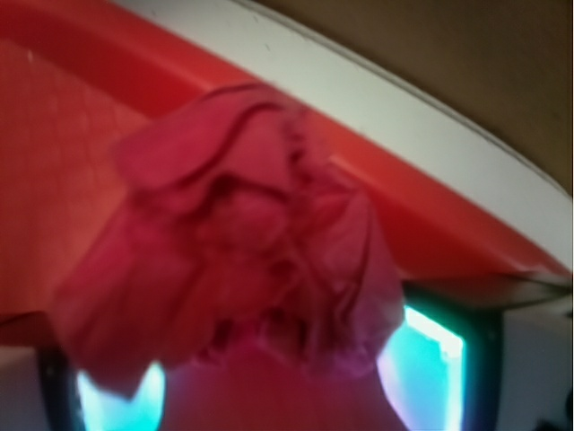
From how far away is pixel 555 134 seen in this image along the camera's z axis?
0.086 m

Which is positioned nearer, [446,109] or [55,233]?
[55,233]

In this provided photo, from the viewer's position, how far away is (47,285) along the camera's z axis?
7.1 cm

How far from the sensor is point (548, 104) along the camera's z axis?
0.081m

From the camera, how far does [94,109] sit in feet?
0.276

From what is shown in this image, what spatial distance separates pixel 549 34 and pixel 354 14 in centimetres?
5.6

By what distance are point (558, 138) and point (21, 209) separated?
164 millimetres

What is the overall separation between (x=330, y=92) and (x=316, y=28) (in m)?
0.025

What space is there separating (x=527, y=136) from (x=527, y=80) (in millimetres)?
22

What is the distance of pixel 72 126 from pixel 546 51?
134 millimetres

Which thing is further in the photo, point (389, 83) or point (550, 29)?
point (389, 83)

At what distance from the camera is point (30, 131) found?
3.15 inches

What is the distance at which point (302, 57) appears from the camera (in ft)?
0.336

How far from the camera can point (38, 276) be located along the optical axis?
7.2 cm

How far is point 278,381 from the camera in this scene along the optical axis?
69mm

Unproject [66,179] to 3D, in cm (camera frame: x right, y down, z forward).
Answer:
(-5.7, -1.1, 7.8)

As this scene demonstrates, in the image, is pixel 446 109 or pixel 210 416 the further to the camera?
pixel 446 109

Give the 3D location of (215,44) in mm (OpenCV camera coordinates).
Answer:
(-20, -60, 99)

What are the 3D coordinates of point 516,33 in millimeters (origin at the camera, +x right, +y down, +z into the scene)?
(66, -50, 71)

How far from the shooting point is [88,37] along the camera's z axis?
0.077m
